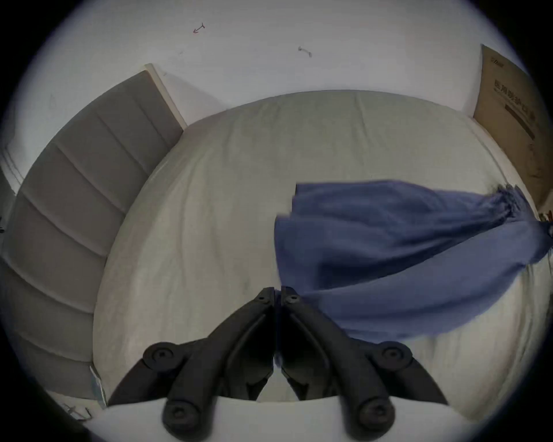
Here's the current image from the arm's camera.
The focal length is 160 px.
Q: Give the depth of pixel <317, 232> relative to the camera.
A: about 180 millimeters
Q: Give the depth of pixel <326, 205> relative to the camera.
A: about 202 millimeters
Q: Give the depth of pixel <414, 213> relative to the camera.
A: about 166 millimeters
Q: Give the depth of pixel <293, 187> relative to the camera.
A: about 234 millimeters
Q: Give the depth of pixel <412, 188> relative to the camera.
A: about 182 millimeters
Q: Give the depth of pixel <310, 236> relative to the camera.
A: about 180 millimeters
